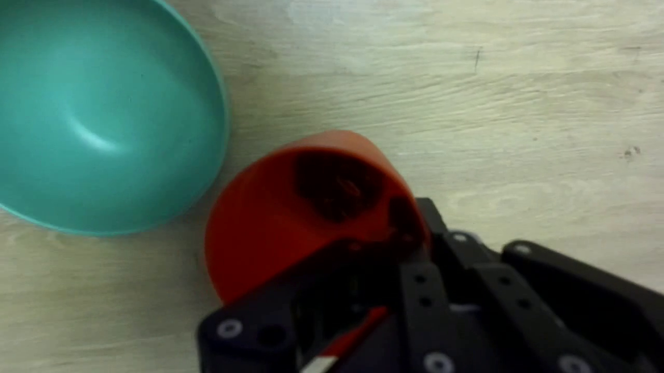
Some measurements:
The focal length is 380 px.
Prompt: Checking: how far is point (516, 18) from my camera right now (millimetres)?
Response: 296 millimetres

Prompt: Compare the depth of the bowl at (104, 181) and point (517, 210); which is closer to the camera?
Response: the bowl at (104, 181)

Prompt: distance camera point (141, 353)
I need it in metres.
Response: 0.347 metres

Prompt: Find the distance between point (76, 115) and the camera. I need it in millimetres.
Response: 251 millimetres

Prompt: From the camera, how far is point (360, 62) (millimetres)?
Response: 285 millimetres

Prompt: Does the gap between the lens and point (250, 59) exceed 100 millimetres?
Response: yes

